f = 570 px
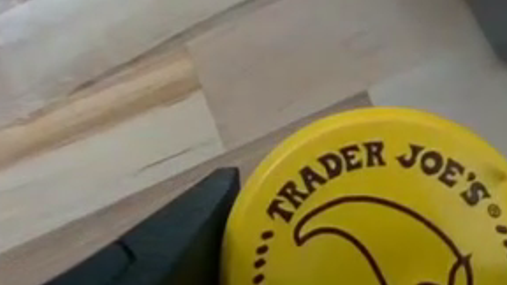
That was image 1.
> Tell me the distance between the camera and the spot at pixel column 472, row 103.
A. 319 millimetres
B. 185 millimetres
B
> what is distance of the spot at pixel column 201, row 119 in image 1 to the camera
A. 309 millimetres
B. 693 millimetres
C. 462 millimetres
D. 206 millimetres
D
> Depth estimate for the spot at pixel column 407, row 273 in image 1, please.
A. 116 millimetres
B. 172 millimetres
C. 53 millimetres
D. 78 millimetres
D
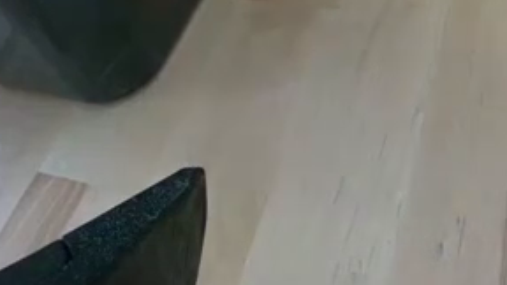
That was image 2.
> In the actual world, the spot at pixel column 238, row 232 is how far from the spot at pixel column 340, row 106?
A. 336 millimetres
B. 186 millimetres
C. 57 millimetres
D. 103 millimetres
C
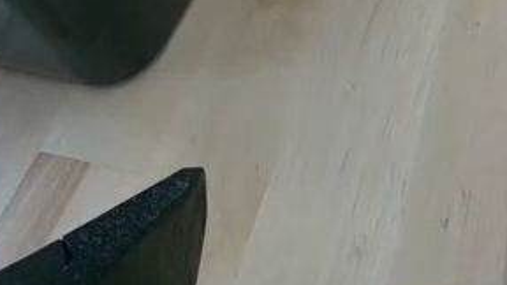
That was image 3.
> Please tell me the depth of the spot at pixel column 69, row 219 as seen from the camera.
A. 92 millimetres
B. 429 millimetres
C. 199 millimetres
C
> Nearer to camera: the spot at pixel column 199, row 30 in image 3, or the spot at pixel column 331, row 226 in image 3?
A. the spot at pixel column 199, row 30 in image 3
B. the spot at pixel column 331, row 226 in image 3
B
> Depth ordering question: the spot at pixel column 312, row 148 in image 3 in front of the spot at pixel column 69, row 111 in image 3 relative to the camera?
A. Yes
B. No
A
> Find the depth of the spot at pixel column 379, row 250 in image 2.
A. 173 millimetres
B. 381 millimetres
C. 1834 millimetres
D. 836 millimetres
A
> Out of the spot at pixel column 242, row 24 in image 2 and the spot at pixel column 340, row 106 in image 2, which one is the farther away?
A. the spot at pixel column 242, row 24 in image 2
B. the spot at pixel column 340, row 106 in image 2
A
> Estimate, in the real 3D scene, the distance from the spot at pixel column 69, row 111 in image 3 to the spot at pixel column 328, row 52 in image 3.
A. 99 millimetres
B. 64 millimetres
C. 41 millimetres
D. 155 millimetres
A
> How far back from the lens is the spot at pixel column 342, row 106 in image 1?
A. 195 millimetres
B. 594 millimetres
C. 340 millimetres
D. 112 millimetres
A
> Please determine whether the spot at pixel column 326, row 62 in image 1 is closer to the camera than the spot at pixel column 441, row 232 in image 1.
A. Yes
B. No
B
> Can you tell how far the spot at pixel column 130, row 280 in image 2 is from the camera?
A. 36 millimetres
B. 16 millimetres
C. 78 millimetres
C
